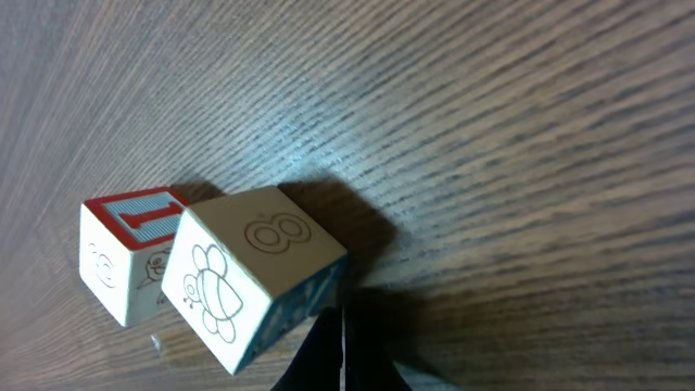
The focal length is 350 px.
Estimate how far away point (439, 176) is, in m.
0.078
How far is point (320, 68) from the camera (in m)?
0.089
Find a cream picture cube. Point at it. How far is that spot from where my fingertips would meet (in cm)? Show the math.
Where the fingertips would meet: at (343, 323), depth ≈ 9.5 cm
Cream picture cube: at (256, 260), depth ≈ 7.6 cm
Forward = object depth - fingertip depth = 7.6 - 9.5 = -1.9 cm
Right of the fingertips ≈ -1.9 cm
Down from the fingertips ≈ -2.1 cm
Distance = √(forward² + right² + down²) = √((-1.9)² + (-1.9)² + (-2.1)²) = 3.4 cm
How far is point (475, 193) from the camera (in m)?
0.074
